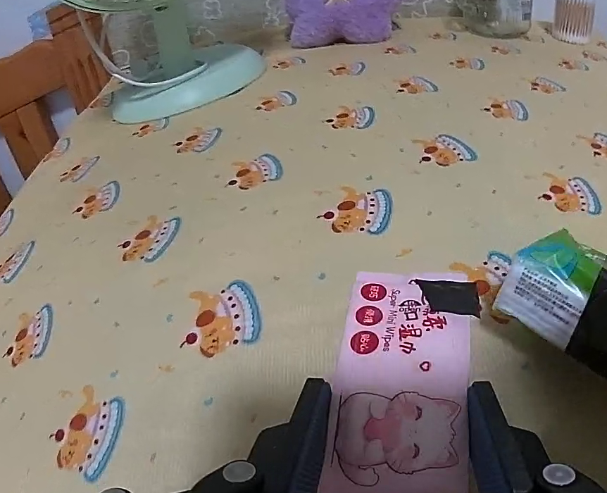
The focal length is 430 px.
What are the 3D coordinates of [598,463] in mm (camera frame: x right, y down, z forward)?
(91, 70, 102)

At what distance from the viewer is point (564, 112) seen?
0.922 feet

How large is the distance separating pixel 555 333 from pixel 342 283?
0.301 ft

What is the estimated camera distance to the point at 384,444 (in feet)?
0.347

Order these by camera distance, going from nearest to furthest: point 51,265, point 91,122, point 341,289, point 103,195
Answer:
point 341,289, point 51,265, point 103,195, point 91,122

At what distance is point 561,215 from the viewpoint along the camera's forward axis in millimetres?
192

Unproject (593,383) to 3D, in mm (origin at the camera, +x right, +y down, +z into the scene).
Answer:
(102, 49, 124)

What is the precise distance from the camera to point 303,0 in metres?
0.445

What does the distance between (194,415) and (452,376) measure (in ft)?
0.309

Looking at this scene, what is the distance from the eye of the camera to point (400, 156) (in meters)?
0.256

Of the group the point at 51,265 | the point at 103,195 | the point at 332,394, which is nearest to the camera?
the point at 332,394

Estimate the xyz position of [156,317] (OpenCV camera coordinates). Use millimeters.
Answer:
(-68, 31, 189)

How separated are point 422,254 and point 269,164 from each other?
0.413 ft

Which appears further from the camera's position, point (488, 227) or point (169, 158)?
point (169, 158)

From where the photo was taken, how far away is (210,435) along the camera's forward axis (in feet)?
0.465

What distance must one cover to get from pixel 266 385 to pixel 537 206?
6.31 inches

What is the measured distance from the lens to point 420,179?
0.234 meters

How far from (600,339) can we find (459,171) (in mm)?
153

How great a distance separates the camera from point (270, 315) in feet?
0.585

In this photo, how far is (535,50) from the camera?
1.329 feet

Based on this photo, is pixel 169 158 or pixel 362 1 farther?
pixel 362 1

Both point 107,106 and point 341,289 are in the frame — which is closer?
point 341,289

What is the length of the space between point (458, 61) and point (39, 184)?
41.1 cm
